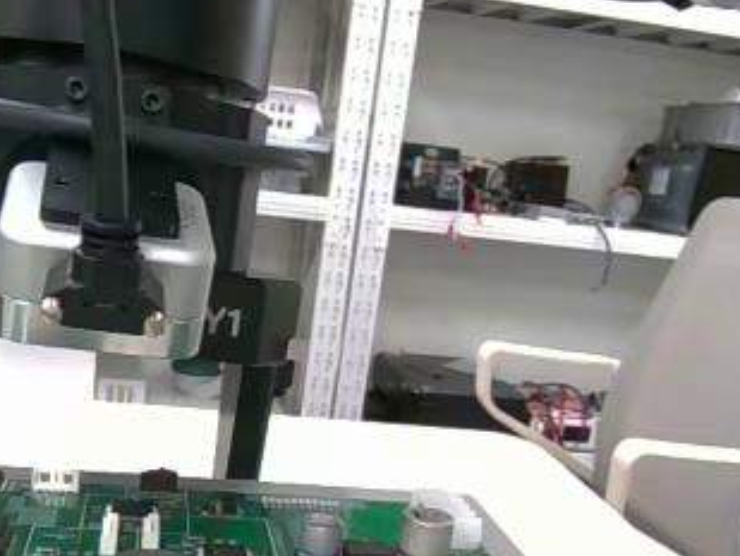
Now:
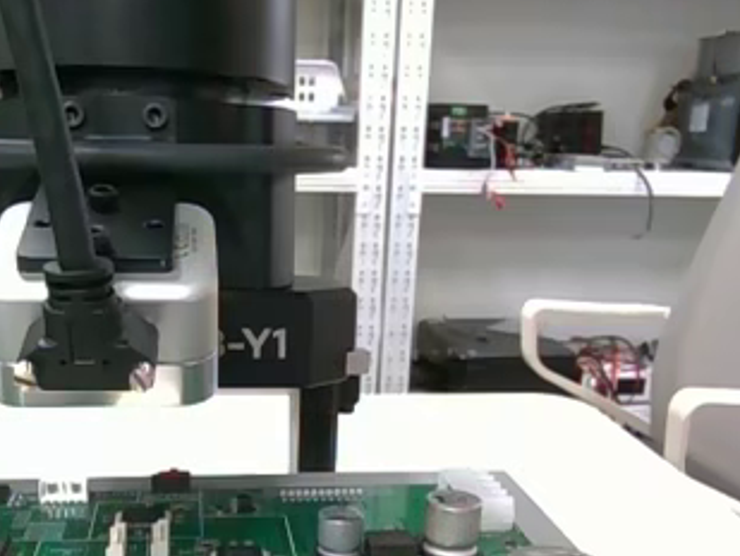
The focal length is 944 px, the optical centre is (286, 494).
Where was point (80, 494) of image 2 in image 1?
[71, 485]
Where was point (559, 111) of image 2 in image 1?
[527, 162]
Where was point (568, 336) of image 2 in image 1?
[520, 380]
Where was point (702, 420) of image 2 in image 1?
[644, 470]
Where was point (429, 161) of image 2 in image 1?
[399, 198]
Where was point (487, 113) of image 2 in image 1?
[458, 157]
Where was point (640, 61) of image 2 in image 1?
[608, 122]
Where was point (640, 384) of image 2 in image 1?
[585, 432]
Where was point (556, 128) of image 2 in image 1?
[523, 177]
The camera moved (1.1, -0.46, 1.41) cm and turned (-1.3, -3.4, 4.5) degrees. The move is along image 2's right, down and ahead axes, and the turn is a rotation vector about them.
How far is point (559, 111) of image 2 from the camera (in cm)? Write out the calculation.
Same point in image 1: (527, 162)
Lens distortion: small
With the camera's turn undone = (527, 162) rotated by (1.3, 3.4, -4.5) degrees = (561, 111)
Disparity in x = 561 − 559 = 2 px, too small to triangulate
Depth ≈ 254.8 cm
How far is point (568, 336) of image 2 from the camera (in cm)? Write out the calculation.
Same point in image 1: (520, 380)
Lens distortion: small
With the camera's turn undone = (520, 380) rotated by (1.3, 3.4, -4.5) degrees = (570, 336)
Disparity in x = 570 − 568 = 2 px, too small to triangulate
Depth ≈ 201.4 cm
